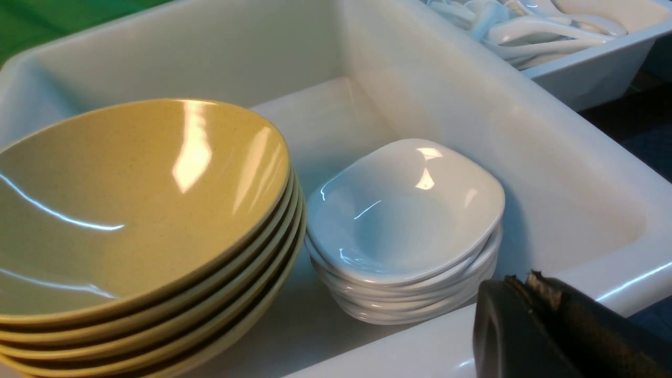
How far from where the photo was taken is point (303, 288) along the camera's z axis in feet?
1.292

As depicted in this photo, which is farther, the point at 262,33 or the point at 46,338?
the point at 262,33

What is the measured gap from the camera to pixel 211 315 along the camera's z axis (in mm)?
251

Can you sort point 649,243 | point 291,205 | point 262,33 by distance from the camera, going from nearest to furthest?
point 649,243, point 291,205, point 262,33

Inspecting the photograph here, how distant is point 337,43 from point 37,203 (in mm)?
391

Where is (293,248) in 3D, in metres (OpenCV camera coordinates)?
(-0.027, 0.033, 0.289)

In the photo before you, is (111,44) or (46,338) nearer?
(46,338)

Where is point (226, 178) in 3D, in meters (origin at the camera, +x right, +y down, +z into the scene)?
(-0.081, -0.012, 0.341)

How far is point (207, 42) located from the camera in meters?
0.548

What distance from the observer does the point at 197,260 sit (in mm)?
311

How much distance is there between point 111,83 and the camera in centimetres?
54.6

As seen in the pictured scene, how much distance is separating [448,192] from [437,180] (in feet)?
0.047

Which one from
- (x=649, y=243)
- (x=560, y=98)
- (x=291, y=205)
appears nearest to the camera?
(x=649, y=243)

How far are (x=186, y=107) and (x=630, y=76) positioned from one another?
40.6 centimetres

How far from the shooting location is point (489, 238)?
0.304 meters

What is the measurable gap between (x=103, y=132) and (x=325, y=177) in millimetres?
210

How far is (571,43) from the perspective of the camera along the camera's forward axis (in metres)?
0.453

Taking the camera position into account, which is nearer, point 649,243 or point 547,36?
point 649,243

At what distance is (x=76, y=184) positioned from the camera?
33.9 centimetres

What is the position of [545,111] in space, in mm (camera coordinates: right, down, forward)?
(113, -46, 260)

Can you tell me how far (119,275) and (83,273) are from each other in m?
0.022

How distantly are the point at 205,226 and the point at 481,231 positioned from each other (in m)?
0.185

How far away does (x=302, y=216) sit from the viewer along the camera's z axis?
12.74 inches
